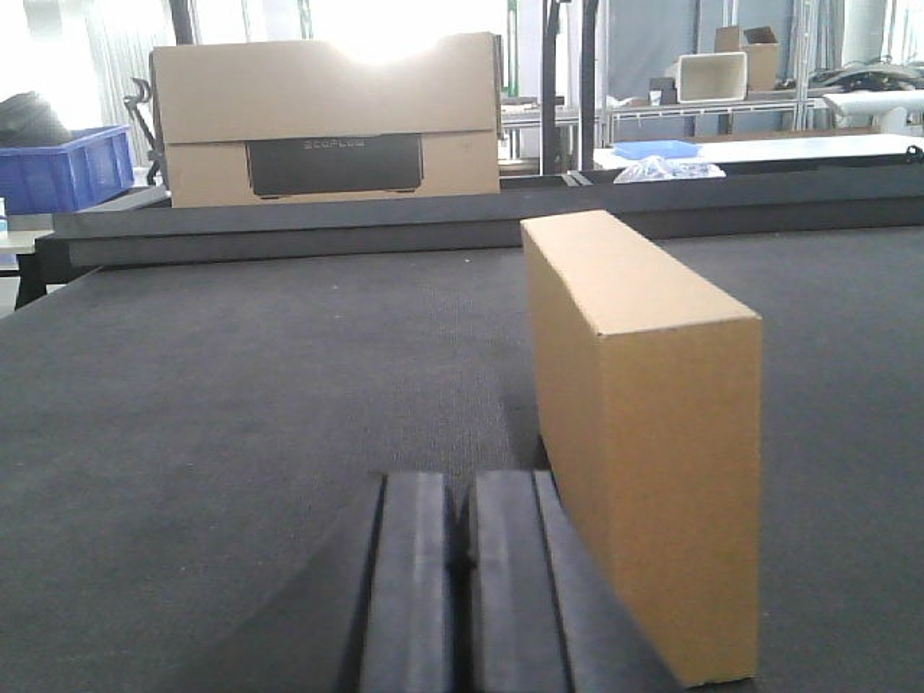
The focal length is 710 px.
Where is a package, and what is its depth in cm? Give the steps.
Position in the image: (275, 121)
Opposite edges: (160, 127), (497, 112)
Apparent size = sqrt((497 - 160)^2 + (127 - 112)^2) = 337 px
True size ≈ 47.1 cm
Distance = focal length * true size / apparent size = 710 * 47.1 / 337 = 99.2 cm
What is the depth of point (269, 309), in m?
0.80
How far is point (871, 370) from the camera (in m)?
0.55
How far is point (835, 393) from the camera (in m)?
0.52
